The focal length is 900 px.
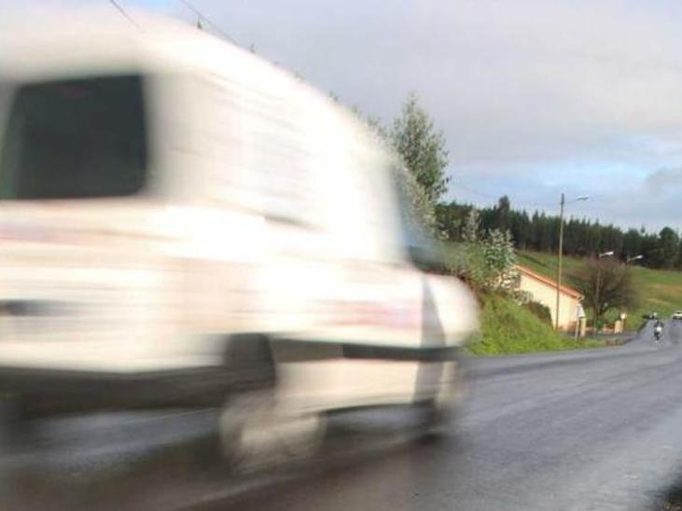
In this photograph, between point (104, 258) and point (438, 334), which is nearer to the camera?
point (104, 258)

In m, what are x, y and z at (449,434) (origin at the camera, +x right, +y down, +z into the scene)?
(0.90, 1.49, 7.51)

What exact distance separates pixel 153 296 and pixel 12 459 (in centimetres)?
198

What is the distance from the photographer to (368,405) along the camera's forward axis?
6.22 metres

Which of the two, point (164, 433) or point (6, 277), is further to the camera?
point (164, 433)

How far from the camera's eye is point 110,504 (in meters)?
4.60

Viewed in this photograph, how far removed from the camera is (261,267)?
4833 mm

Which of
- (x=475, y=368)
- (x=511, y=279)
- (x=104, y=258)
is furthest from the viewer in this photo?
(x=511, y=279)

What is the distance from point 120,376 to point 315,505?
1.29 metres

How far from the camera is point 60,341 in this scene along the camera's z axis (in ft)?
14.4

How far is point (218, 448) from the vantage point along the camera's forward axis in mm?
6033

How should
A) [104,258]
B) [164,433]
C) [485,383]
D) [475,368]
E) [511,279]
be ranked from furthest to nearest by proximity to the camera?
[511,279]
[475,368]
[485,383]
[164,433]
[104,258]

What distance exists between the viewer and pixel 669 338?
70121mm

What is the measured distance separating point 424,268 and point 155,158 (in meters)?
2.96

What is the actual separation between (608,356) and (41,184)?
2312 cm

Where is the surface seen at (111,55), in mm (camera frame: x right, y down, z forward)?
(-1166, -1017, 4573)

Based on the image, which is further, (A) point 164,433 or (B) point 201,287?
(A) point 164,433

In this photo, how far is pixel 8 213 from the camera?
15.6 ft

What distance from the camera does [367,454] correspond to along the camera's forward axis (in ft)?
21.0

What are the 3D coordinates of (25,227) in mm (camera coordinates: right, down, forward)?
(-1616, -146, 4614)

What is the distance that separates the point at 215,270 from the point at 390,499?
1.71 m

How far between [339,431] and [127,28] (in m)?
3.81

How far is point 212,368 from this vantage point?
4607mm
